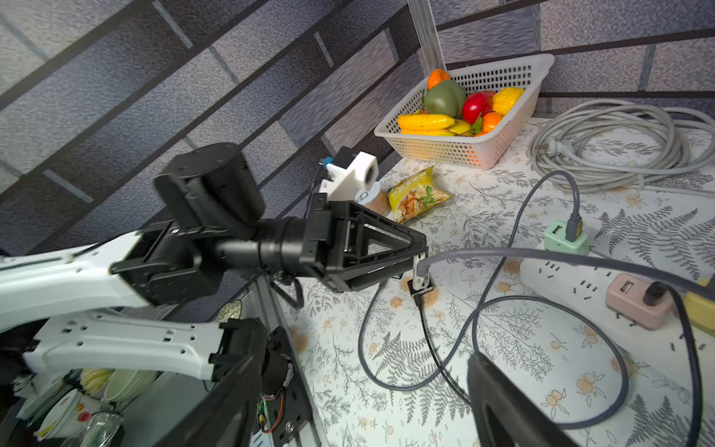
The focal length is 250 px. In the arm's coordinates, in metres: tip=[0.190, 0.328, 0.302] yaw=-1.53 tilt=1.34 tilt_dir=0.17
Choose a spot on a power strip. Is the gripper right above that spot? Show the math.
Power strip: pixel (560, 277)
Where the gripper would land: below the image
Gap right in the image: about 0.152 m
Gap up in the image: about 0.169 m
Image right, in the arm's axes = (cos(yaw), sin(yaw)) = (cos(-1.53), sin(-1.53)) = (0.041, -0.999)
Image up, in the arm's axes = (-sin(yaw), cos(yaw)) = (0.999, 0.041)
Move = gap right * image right + gap up * image up = 0.152 * (0.041, -0.999) + 0.169 * (0.999, 0.041) = (0.175, -0.145) m
Goal = tip + move = (0.190, 0.328) + (0.175, -0.145) = (0.365, 0.183) m
Length of the move = sqrt(0.175^2 + (-0.145)^2) = 0.227 m
Lined up (within 0.02 m)? 0.227 >= 0.02, so no
